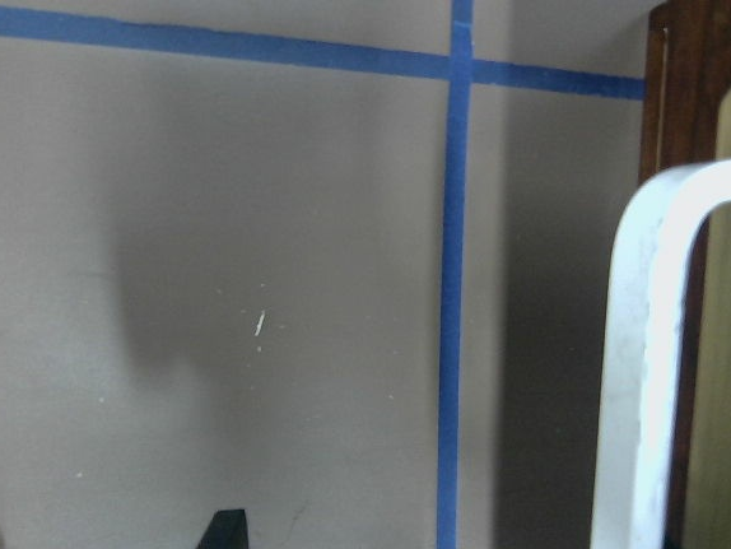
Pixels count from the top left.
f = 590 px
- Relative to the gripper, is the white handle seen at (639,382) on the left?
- No
